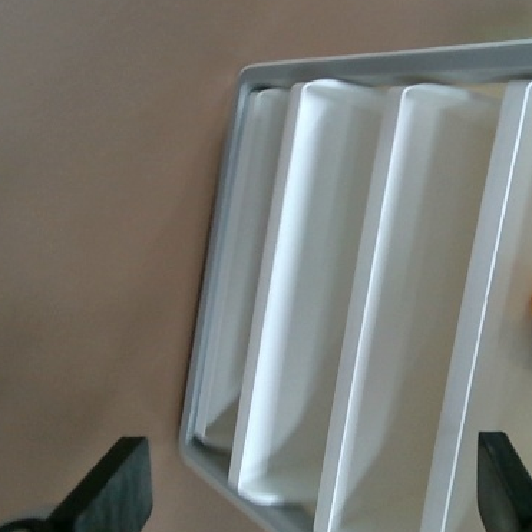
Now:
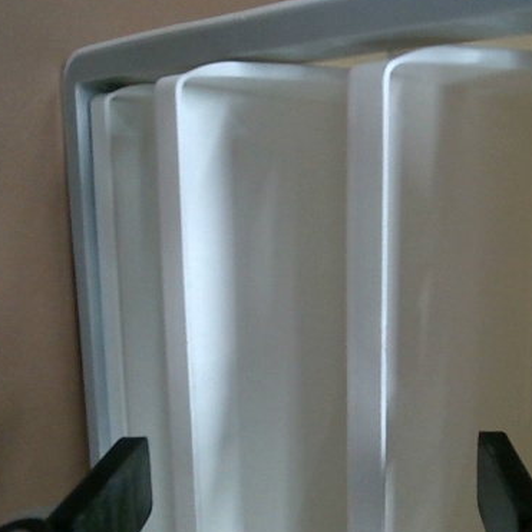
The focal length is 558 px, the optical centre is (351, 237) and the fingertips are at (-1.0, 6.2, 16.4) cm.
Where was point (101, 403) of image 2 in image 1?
[211, 295]
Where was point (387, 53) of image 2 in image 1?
[407, 84]
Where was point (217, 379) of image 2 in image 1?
[288, 273]
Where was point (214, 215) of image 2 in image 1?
[307, 163]
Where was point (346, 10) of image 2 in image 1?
[392, 60]
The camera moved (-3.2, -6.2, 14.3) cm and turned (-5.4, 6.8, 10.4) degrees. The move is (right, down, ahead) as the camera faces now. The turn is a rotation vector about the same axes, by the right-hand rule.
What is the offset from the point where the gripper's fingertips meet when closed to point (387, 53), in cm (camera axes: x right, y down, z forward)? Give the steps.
Match in image 1: (407, 84)
Lens distortion: small
Corrected for the turn = (407, 84) rotated by (5.4, -6.8, -10.4) degrees = (307, 25)
Disparity in x = 307 − 387 = -80 px
Pixels from centre = 307 − 351 = -44 px
Depth = (focal length × move right − pixels from centre × move ahead) ÷ disparity = (558 × (-3.2) − (-44) × 14.3) ÷ (-80) = (-1785.6 − (-629.2)) ÷ (-80) = -1156.4 ÷ (-80) = 14.5 cm
Right of the camera = (x − centre x) × depth ÷ focal length = (387 − 351) × 14.5 ÷ 558 = 0.9 cm
Down from the camera = (y − centre y) × depth ÷ focal length = (53 − 237) × 14.5 ÷ 558 = -4.8 cm
From the fingertips = (right, down, depth) − fingertips = (0.9, -4.8, 14.5) − (-1.0, 6.2, 16.4) = (1.9, -11.0, -1.9) cm
Between the fingers? no
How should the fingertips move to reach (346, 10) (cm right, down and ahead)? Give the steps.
Match in image 1: (392, 60)
Lens distortion: small
Corrected for the turn = (392, 60) rotated by (5.4, -6.8, -10.4) degrees = (288, 1)
Disparity in x = 288 − 346 = -58 px
Pixels from centre = 288 − 351 = -63 px
Depth = (focal length × move right − pixels from centre × move ahead) ÷ disparity = (558 × (-3.2) − (-63) × 14.3) ÷ (-58) = (-1785.6 − (-900.9)) ÷ (-58) = -884.7 ÷ (-58) = 15.3 cm
Right of the camera = (x − centre x) × depth ÷ focal length = (346 − 351) × 15.3 ÷ 558 = -0.1 cm
Down from the camera = (y − centre y) × depth ÷ focal length = (10 − 237) × 15.3 ÷ 558 = -6.2 cm
From the fingertips = (right, down, depth) − fingertips = (-0.1, -6.2, 15.3) − (-1.0, 6.2, 16.4) = (0.9, -12.4, -1.1) cm
Between the fingers? no
